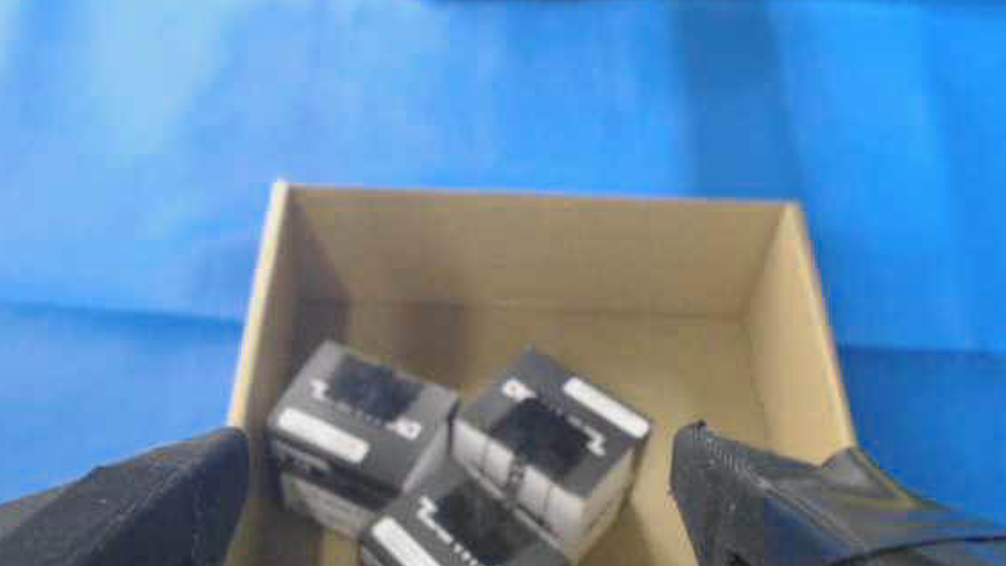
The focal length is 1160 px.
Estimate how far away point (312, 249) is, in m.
0.509
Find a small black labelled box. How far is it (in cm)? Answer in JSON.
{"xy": [355, 430], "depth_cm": 42.3}
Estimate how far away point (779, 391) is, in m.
0.488
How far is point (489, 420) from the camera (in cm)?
43.0
